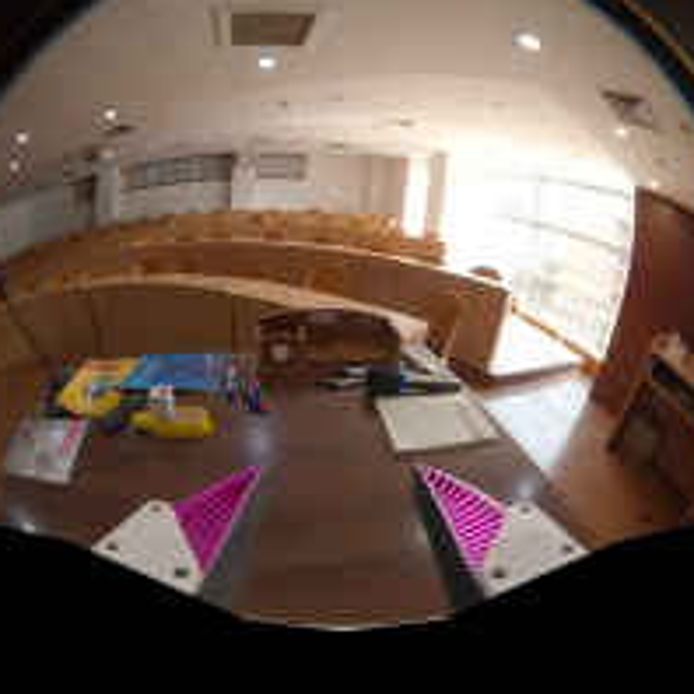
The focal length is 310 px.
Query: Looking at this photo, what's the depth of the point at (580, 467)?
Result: 171.6 cm
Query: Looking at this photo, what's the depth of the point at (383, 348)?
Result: 93.1 cm
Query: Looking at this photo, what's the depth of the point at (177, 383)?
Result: 69.7 cm
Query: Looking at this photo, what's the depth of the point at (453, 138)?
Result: 328.4 cm
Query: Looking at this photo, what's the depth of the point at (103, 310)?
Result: 216.8 cm
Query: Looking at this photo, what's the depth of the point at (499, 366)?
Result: 286.3 cm
